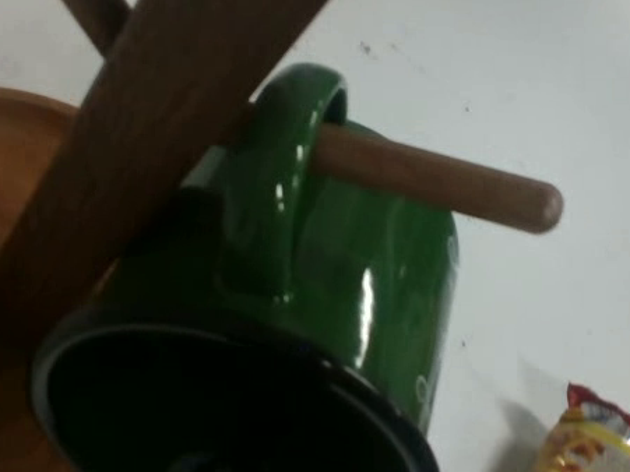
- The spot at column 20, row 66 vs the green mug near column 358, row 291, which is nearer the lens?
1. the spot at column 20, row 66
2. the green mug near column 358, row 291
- 2
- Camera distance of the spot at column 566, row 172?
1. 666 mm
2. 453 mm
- 2
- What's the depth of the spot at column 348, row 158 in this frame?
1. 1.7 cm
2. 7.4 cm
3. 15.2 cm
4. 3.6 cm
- 3
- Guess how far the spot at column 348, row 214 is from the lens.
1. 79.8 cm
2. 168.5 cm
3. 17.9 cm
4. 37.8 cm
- 3
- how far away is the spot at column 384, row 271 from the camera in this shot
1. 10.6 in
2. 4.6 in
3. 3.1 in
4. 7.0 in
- 4
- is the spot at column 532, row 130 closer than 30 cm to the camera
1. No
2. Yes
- 1
